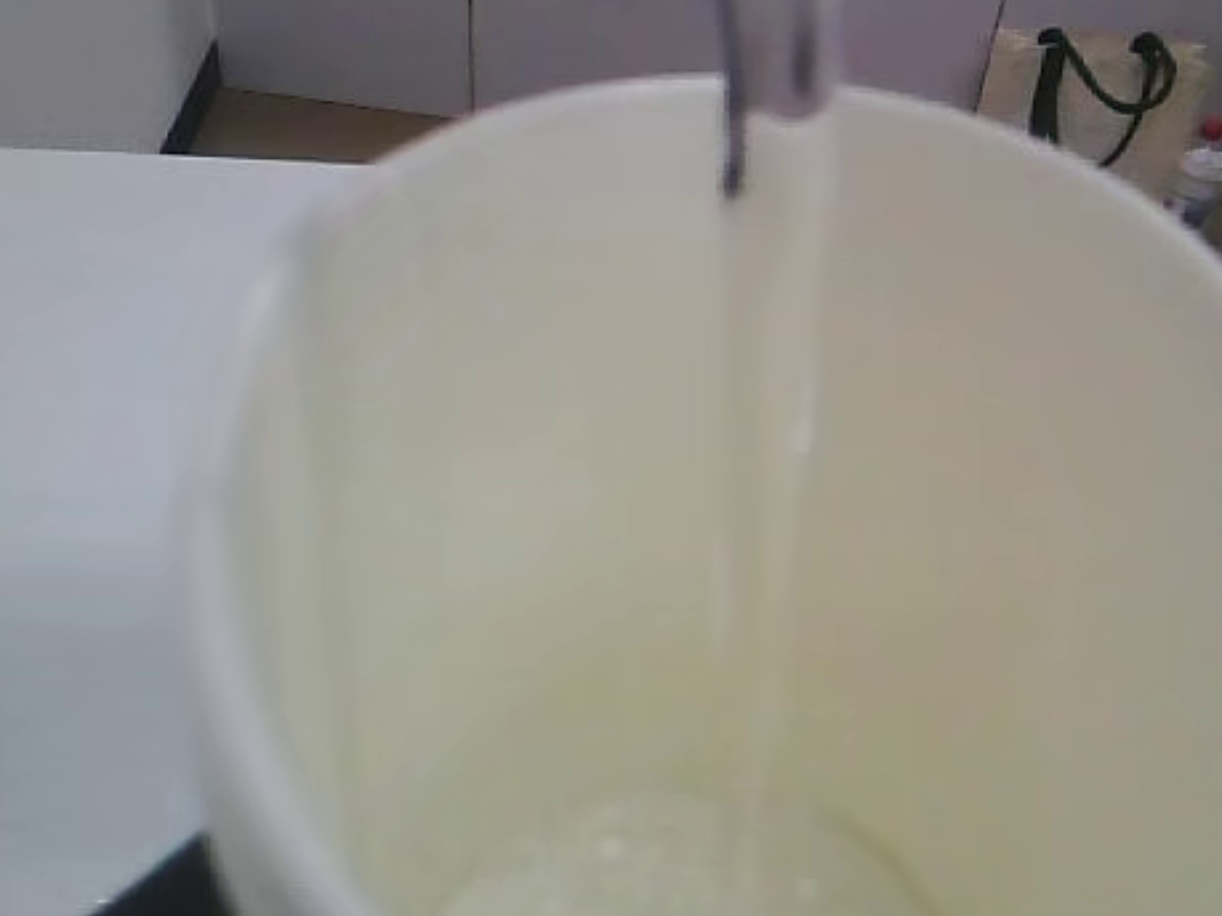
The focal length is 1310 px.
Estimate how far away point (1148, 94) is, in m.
1.985
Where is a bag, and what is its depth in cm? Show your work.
Pixel: (1114, 97)
Endpoints: (988, 74), (1192, 125)
Apparent span = √((1192 - 988)² + (125 - 74)²) = 210 px
True span ≈ 32.3 cm
Depth = focal length × true span / apparent span = 1310 × 32.3 / 210 = 201.5 cm
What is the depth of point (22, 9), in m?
1.186
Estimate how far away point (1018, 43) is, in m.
1.949
